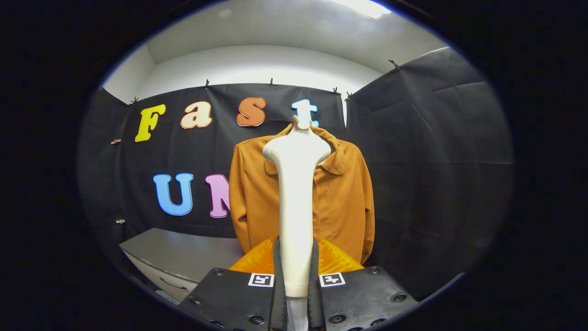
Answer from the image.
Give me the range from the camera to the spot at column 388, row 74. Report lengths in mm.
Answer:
650 millimeters.
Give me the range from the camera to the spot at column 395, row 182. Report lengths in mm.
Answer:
718 millimeters.
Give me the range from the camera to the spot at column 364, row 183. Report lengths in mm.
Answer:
444 millimeters.
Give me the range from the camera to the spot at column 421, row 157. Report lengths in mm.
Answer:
550 millimeters.
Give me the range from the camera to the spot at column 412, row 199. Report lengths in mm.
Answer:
595 millimeters.
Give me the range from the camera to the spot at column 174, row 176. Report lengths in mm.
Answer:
694 millimeters.
